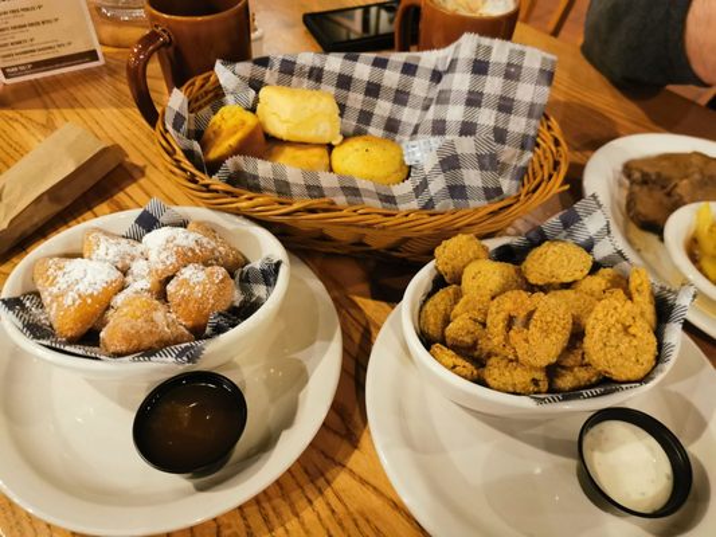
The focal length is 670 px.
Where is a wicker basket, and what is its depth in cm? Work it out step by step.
Location: (362, 218)
Endpoints: (180, 185), (559, 189)
Size in pixels = sqrt((559 - 180)^2 + (189 - 185)^2) = 379 px
Actual size ≈ 24.5 cm
Distance from the camera = focal length * actual size / size in pixels = 670 * 24.5 / 379 = 43.3 cm
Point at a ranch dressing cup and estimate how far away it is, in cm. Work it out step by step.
Location: (634, 462)
Endpoints: (587, 420), (681, 504)
Size in pixels = sqrt((681 - 587)^2 + (504 - 420)^2) = 126 px
Actual size ≈ 6.6 cm
Distance from the camera = focal length * actual size / size in pixels = 670 * 6.6 / 126 = 35.1 cm
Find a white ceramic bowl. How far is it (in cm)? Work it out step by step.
Location: (478, 391)
Endpoints: (400, 321), (613, 404)
Size in pixels = sqrt((613 - 400)^2 + (404 - 321)^2) = 229 px
Actual size ≈ 11.9 cm
Distance from the camera = focal length * actual size / size in pixels = 670 * 11.9 / 229 = 34.8 cm
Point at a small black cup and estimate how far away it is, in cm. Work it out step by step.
Location: (190, 423)
Endpoints: (140, 454), (241, 392)
Size in pixels = sqrt((241 - 140)^2 + (454 - 392)^2) = 119 px
Actual size ≈ 6.3 cm
Distance from the camera = focal length * actual size / size in pixels = 670 * 6.3 / 119 = 35.5 cm
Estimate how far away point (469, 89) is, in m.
0.50
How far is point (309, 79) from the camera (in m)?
0.53
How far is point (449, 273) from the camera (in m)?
0.39
